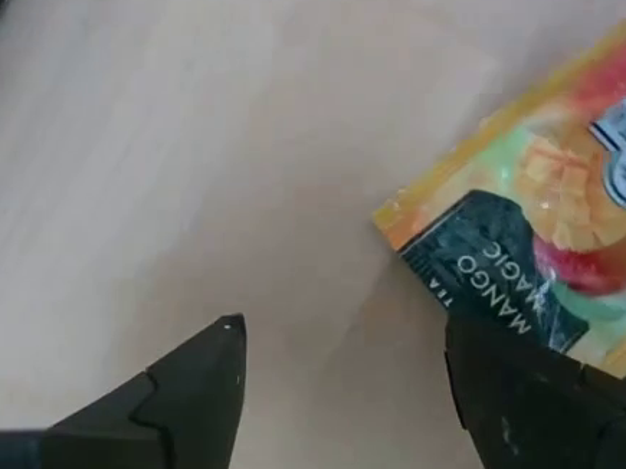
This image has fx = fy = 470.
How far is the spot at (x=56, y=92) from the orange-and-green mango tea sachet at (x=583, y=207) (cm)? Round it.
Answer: 12 centimetres
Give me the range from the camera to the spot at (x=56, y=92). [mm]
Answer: 109 millimetres
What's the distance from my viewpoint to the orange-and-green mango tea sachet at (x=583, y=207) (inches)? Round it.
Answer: 4 inches
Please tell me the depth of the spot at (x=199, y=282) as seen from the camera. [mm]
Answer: 111 millimetres
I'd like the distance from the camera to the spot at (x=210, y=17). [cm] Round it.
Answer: 11 centimetres
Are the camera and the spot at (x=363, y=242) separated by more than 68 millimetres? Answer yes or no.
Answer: yes
